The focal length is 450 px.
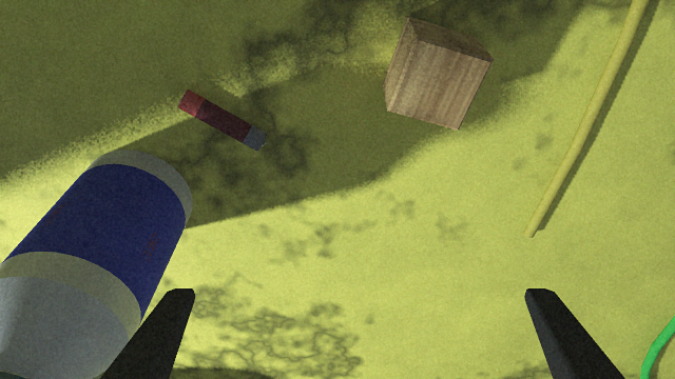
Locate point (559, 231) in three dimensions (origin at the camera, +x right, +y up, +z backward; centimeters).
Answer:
(13.4, -2.5, -27.0)

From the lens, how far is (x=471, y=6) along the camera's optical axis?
19.8 cm

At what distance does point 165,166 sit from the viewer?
0.797 feet

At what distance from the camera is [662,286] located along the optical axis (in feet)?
0.969

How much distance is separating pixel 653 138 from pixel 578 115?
45mm

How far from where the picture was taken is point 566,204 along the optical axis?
0.848 ft

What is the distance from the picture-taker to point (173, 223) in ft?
0.758

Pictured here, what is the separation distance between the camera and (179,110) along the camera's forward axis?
0.748ft

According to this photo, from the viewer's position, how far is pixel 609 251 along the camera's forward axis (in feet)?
0.913

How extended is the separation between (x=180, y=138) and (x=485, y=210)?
0.576ft

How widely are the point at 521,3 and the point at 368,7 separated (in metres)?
0.067

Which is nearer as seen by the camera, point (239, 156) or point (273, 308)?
point (239, 156)

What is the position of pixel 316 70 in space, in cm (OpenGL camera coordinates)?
(-1.0, 5.7, -21.5)

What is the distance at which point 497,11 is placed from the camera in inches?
7.82

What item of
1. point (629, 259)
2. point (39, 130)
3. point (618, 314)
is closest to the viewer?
point (39, 130)

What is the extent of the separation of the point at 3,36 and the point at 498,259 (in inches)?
11.48

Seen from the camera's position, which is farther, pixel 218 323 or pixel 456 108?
pixel 218 323
